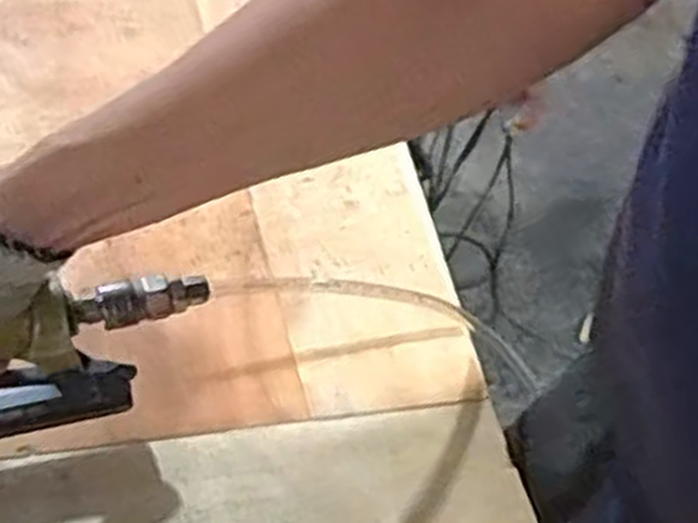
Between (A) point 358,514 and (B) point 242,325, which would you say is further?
(B) point 242,325

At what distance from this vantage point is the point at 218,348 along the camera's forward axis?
1.913ft

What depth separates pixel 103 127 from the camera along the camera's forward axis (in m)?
0.389

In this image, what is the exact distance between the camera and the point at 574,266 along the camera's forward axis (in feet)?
5.557

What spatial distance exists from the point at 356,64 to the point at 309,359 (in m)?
0.257

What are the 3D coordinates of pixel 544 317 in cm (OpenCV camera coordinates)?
(33.3, 10.0, 166.7)

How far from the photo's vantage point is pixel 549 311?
1.669 meters

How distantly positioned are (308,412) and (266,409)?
1.00 inches

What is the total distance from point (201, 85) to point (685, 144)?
187 mm

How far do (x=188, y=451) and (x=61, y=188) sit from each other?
0.667ft

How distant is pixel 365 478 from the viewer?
54.8 cm

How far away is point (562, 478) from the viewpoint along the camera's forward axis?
0.588 m

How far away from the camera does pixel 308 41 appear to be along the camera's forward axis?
0.377m

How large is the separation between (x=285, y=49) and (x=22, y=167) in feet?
0.389

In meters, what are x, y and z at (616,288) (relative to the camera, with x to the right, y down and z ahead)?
(0.095, 0.011, 0.348)

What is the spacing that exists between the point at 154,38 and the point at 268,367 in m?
0.315

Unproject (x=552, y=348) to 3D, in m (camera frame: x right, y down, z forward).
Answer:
(0.340, 0.150, 1.634)

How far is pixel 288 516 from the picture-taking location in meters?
0.525

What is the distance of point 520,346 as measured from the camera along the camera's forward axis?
5.485 ft
